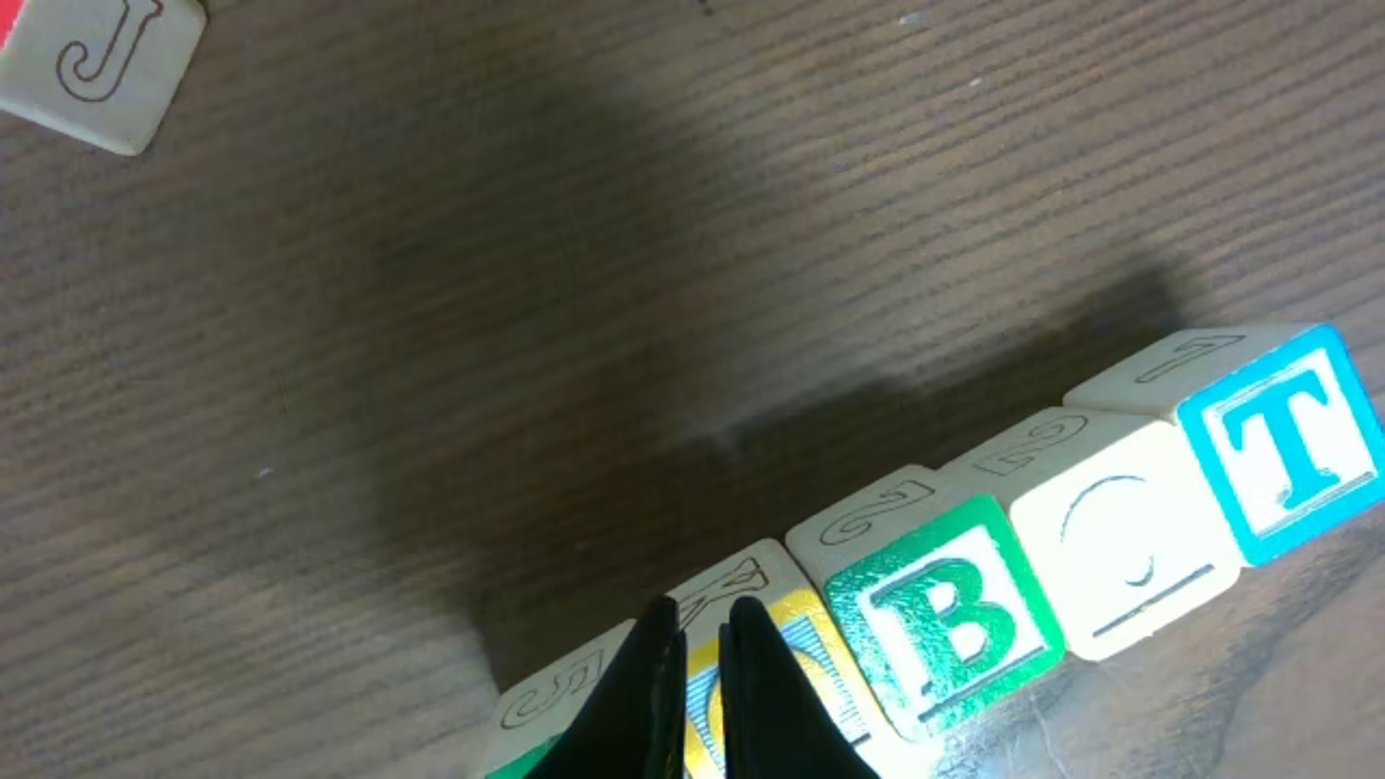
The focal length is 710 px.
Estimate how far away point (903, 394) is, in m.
0.134
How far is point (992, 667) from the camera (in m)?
0.108
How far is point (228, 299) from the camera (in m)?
0.123
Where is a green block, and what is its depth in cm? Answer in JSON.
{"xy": [940, 606], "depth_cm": 10.6}
